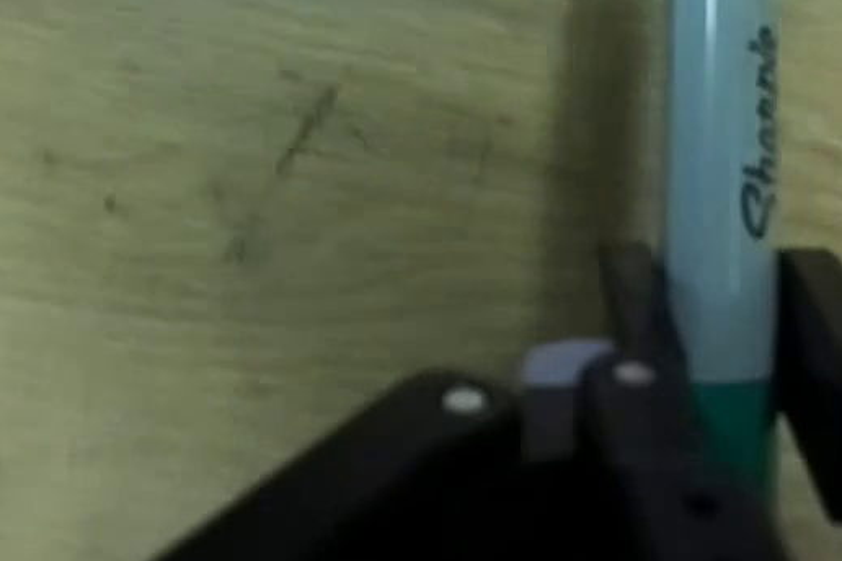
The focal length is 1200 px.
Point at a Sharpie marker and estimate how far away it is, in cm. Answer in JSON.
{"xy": [720, 35], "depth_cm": 15.8}
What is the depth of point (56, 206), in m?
0.243
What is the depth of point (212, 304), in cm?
25.0
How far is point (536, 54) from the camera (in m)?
0.240
